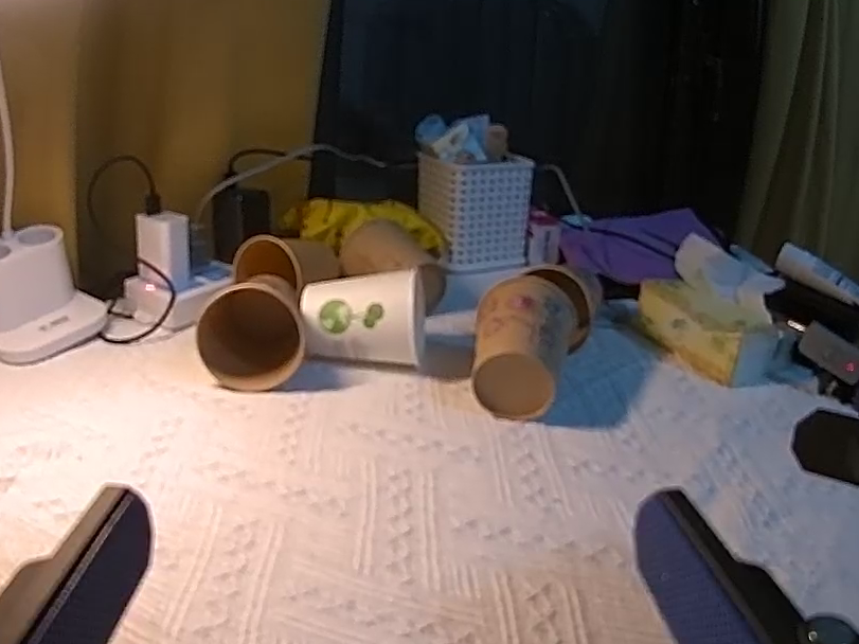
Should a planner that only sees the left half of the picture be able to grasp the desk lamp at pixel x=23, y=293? yes
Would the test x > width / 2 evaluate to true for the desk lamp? no
